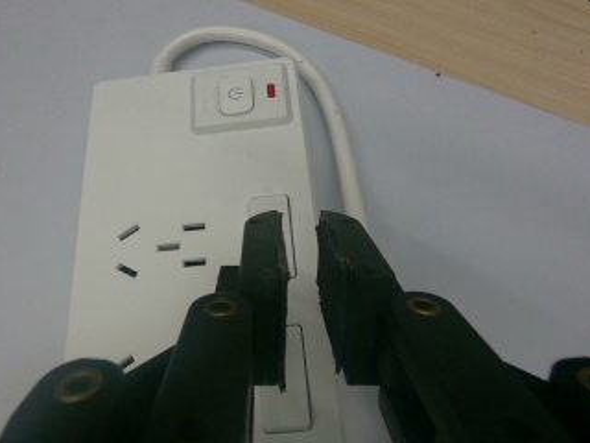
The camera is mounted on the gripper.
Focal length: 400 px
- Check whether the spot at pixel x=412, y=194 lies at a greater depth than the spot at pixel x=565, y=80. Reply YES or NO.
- NO.
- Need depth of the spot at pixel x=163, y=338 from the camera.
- About 119 mm.
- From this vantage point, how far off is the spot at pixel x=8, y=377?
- About 143 mm.
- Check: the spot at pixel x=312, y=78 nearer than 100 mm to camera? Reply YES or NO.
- NO.
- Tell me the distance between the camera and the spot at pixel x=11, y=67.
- About 198 mm.
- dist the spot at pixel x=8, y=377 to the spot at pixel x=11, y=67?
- About 156 mm.
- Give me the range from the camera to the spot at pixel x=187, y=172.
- About 144 mm.
